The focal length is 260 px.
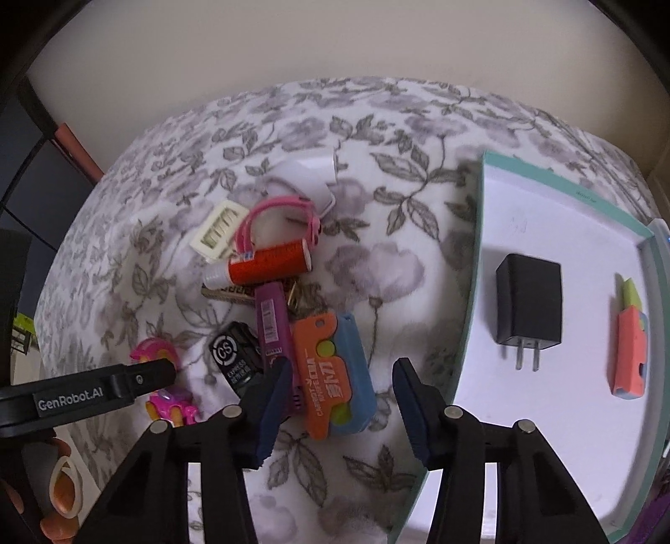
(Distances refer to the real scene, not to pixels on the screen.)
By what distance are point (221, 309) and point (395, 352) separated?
132 millimetres

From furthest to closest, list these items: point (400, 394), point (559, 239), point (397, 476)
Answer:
point (559, 239) > point (397, 476) > point (400, 394)

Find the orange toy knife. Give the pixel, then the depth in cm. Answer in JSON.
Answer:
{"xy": [331, 377], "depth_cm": 13.2}

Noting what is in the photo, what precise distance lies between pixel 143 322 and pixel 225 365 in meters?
0.139

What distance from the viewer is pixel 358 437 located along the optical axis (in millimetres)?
135

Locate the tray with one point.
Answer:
[481,236]

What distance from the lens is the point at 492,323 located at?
14.2 cm

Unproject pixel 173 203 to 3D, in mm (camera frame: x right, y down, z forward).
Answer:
(-209, -115, 261)

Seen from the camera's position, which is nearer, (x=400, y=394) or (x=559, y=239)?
(x=400, y=394)

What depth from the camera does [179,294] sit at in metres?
0.201

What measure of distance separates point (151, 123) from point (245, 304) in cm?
82.5

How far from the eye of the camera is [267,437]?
0.240ft

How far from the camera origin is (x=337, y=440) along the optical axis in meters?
0.136

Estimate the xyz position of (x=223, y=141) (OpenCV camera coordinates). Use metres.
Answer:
(-0.169, -0.223, 0.298)

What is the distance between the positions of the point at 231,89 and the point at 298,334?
0.577 meters

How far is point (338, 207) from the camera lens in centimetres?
20.2

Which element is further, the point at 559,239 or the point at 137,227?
the point at 137,227

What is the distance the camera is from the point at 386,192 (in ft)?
0.656

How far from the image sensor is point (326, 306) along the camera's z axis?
170 millimetres
